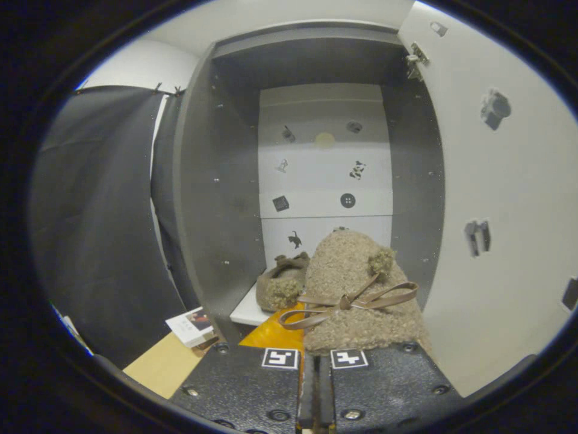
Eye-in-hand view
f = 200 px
* **the open shoe cabinet at 221,199 camera range:** 33.5 centimeters
* **depth of point 324,159:** 48.3 centimeters
* **the small booklet at 192,325 depth from viewpoint:** 49.8 centimeters
* **point 310,119 z-depth:** 47.5 centimeters
* **point 404,231 z distance from camera:** 36.9 centimeters
